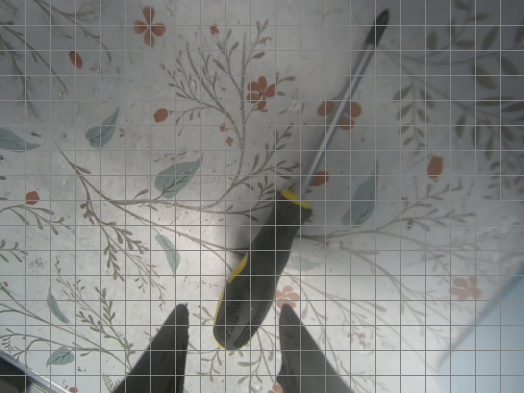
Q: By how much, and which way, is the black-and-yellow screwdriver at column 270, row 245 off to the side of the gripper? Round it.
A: Right by 2 cm
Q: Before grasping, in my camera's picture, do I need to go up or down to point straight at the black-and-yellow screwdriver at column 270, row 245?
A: Up
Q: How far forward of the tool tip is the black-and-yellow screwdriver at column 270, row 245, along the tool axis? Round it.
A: 2 cm
